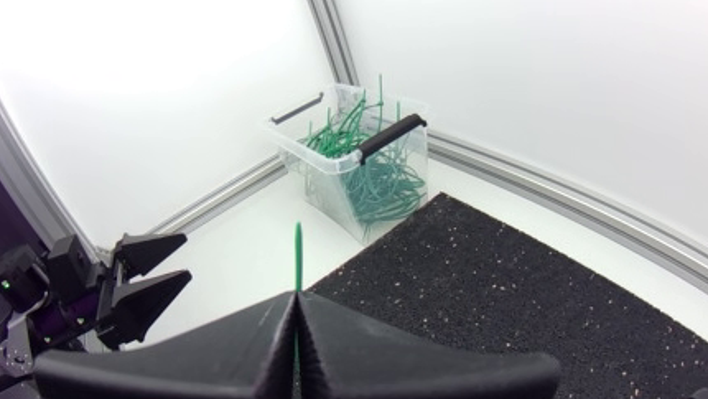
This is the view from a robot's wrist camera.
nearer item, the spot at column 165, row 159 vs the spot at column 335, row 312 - The spot at column 335, row 312.
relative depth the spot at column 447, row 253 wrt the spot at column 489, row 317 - 4.0 inches.
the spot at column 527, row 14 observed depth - 17.2 inches.
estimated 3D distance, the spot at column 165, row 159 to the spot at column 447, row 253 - 22.7 inches.
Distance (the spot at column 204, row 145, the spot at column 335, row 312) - 29.3 inches.
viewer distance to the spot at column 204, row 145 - 29.3 inches.
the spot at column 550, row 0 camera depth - 15.5 inches.
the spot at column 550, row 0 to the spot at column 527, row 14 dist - 1.8 inches.
